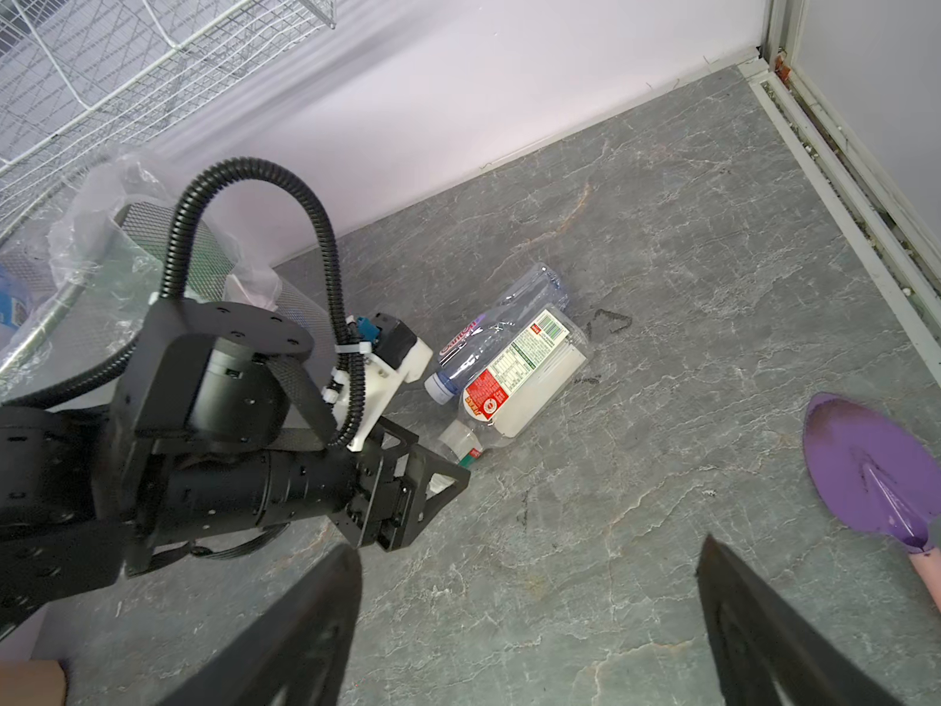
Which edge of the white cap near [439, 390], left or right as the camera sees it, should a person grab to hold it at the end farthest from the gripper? left
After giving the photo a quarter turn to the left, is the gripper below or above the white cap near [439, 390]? above
